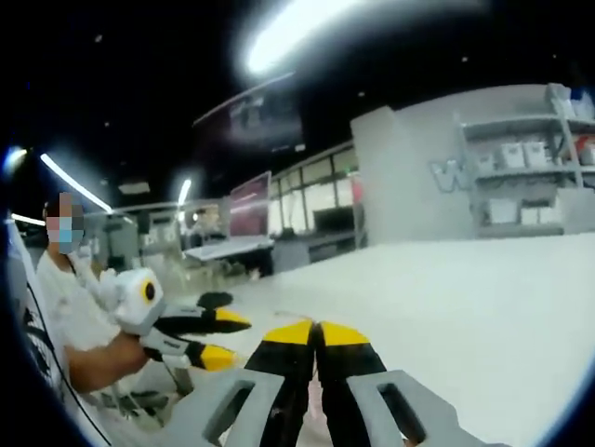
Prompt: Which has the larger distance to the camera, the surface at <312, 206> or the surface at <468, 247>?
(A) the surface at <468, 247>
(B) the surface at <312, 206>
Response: (B)

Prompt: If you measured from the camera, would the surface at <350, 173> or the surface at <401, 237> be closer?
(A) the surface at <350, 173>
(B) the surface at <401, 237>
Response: (B)

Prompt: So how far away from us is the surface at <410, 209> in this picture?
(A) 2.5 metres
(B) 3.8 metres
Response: (A)

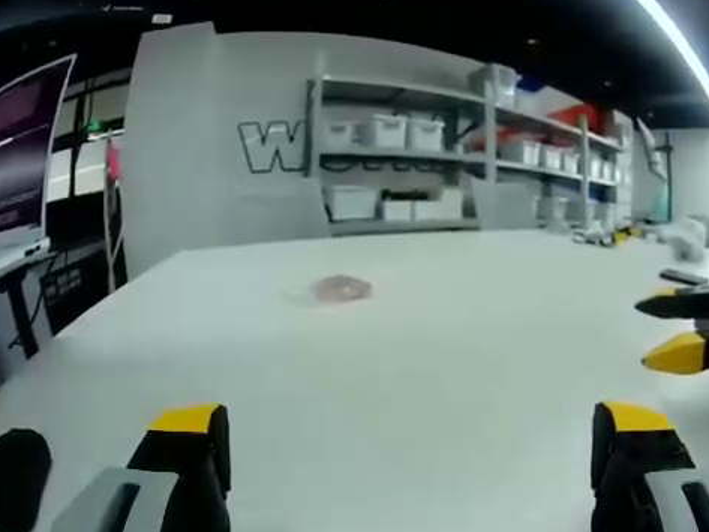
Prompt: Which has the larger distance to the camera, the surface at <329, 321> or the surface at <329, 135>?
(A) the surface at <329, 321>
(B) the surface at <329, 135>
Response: (B)

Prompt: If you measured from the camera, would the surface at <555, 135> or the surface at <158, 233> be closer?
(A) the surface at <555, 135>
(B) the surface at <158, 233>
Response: (B)

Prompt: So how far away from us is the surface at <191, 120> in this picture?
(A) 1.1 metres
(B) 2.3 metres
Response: (B)

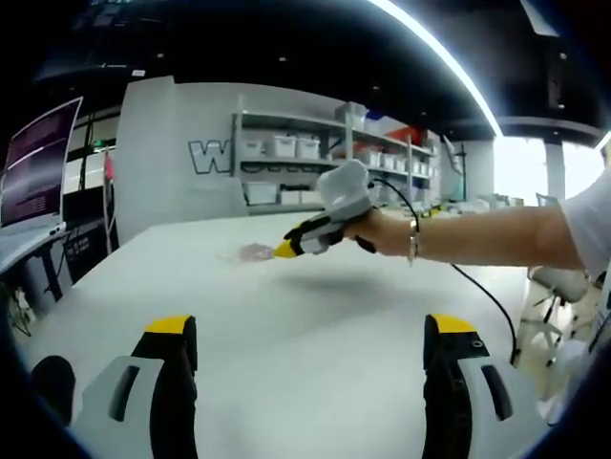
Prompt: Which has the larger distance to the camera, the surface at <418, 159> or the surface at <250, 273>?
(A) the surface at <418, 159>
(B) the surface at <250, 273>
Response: (A)

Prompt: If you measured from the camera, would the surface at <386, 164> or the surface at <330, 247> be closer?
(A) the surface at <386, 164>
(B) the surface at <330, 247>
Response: (B)

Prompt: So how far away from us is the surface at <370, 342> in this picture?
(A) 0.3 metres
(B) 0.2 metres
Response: (B)

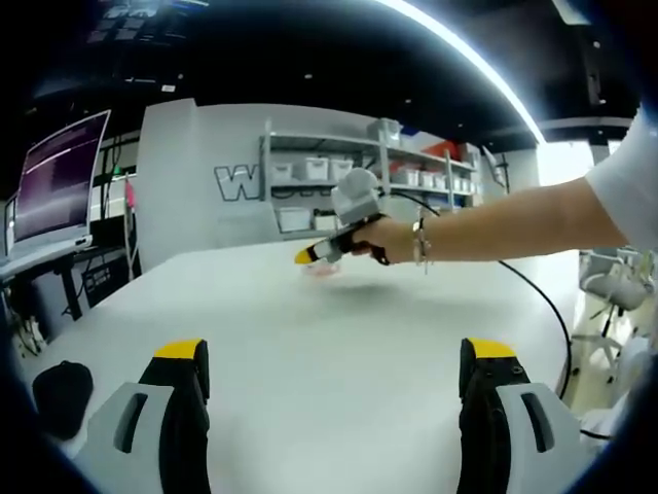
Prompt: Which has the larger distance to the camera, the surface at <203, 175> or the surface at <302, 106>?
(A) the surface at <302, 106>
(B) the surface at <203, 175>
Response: (A)

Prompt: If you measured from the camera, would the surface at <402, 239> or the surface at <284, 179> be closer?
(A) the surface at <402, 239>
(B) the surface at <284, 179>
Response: (A)

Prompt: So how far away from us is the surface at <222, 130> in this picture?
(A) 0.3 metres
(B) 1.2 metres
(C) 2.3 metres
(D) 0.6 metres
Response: (C)

